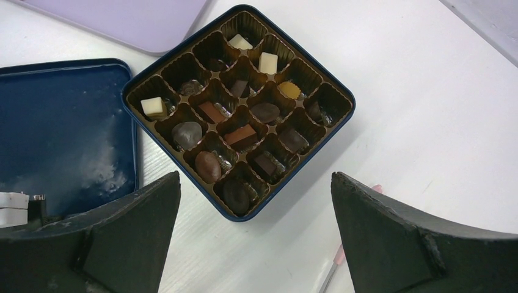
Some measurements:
**Question:** To drag the dark blue lid toward the centre of the photo, which way should it be pulled, left or right?
**Answer:** right

**Question:** Is the dark blue lid inside a full-height crop that spans from the image's left edge to the gripper?
**Answer:** yes

